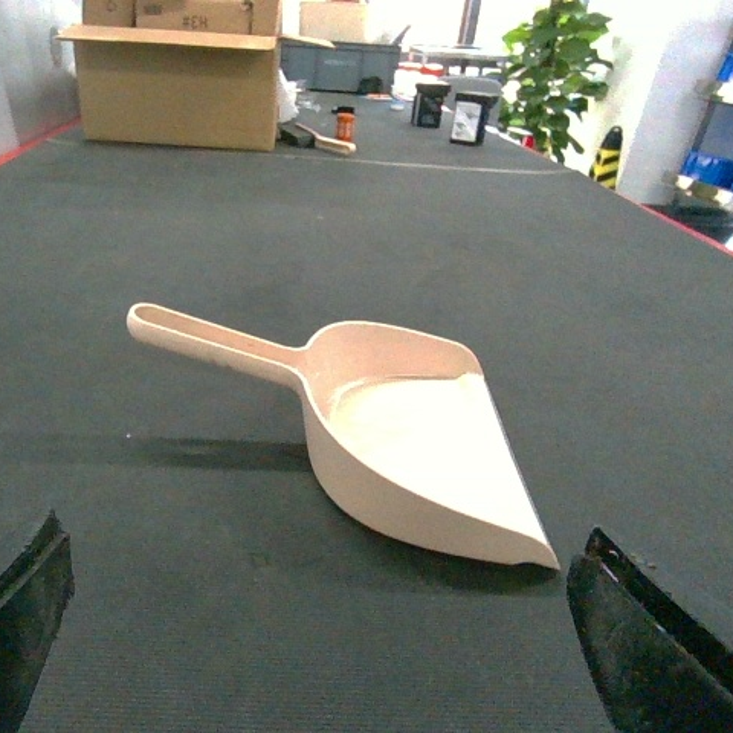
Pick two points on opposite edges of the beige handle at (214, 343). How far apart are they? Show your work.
Actual span ≈ 12.5 cm
Edge pixels: (127, 317), (296, 368)
Apparent span = √((296 - 127)² + (368 - 317)²) = 177 px
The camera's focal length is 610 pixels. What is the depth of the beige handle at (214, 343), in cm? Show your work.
Depth = focal length · actual span / apparent span = 610 · 12.5 / 177 = 43.1 cm
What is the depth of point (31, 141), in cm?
150.7
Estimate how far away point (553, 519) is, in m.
0.40
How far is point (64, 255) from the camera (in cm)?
80.0
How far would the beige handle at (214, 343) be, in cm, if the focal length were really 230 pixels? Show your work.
Depth = focal length · actual span / apparent span = 230 · 12.5 / 177 = 16.2 cm
